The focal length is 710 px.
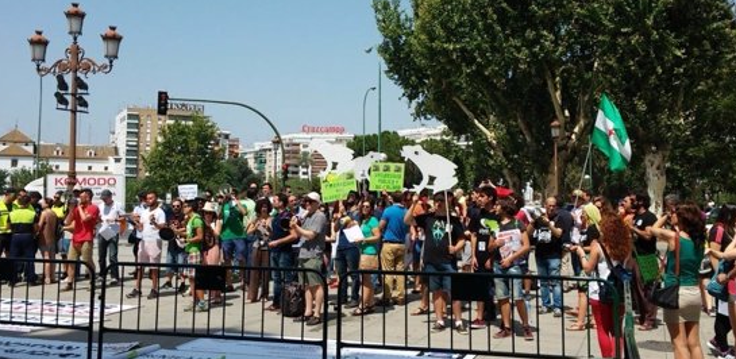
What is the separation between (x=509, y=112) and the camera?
33.1m

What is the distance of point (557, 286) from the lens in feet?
35.1

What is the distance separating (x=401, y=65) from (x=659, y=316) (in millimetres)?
27336

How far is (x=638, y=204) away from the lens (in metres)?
9.95

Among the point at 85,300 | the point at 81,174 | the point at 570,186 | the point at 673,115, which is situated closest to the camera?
the point at 85,300

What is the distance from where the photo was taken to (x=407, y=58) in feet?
119

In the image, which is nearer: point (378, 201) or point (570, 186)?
point (378, 201)

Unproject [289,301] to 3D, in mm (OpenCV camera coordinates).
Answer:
(-1054, 1645, 9554)

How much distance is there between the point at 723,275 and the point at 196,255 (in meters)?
8.54

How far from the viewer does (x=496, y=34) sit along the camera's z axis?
2924 centimetres

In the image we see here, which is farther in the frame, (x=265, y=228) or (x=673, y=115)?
(x=673, y=115)

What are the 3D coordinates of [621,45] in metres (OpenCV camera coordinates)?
(9.27, -4.91, 25.89)

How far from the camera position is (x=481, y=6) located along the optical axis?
29798 mm

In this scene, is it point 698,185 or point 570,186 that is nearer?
point 570,186

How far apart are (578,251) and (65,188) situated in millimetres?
15719

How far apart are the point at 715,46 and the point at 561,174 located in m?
8.57

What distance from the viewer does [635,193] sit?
11.0 m

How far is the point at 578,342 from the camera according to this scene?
8488 millimetres

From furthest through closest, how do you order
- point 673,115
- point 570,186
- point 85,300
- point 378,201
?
point 570,186, point 673,115, point 378,201, point 85,300

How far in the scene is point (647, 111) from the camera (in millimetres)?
27061

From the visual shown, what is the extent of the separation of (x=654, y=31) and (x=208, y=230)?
1933 cm

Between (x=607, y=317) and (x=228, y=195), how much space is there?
7.76 meters

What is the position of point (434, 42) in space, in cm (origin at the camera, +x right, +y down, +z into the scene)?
(291, -603, 3119)
